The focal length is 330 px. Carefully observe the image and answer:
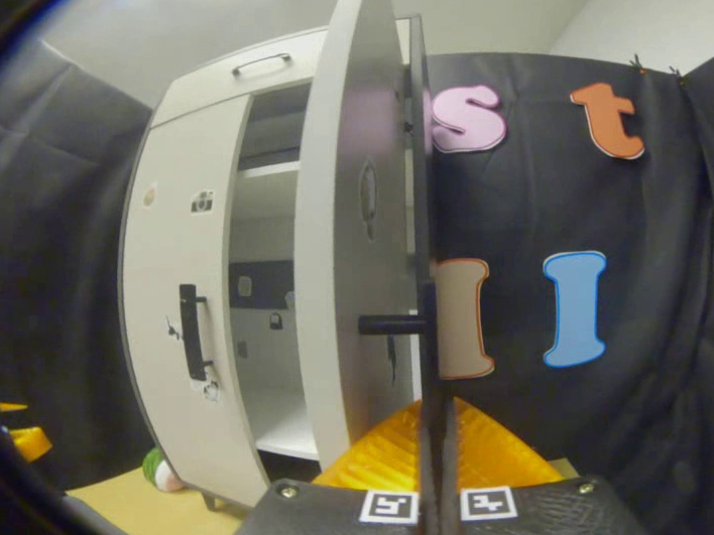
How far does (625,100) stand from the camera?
364 mm

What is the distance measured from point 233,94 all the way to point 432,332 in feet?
1.237

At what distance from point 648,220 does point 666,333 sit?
0.740ft

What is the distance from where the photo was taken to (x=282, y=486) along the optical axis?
7.0 centimetres

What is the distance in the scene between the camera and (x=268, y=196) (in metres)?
0.398

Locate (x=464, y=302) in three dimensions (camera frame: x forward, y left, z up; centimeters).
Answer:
(45.7, -15.8, -6.0)

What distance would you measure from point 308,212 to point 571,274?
0.457m

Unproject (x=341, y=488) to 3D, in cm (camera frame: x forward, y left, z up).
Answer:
(6.9, 0.9, -6.7)

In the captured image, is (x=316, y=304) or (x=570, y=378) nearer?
(x=316, y=304)

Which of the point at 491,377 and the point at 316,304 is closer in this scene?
the point at 316,304

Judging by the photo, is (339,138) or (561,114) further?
(561,114)

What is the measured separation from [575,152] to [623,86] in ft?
0.791

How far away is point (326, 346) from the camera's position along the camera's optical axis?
0.096 m

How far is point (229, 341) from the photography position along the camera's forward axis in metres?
0.291

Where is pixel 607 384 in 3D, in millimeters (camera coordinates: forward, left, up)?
(385, -404, -231)

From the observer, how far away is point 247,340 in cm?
52.1

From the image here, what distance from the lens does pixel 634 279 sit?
36.7 cm

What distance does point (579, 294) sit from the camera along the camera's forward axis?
0.403 meters

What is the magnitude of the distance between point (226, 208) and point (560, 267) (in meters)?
0.453

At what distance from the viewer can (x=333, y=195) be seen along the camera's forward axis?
0.311 ft

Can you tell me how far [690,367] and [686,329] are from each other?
9.2 centimetres
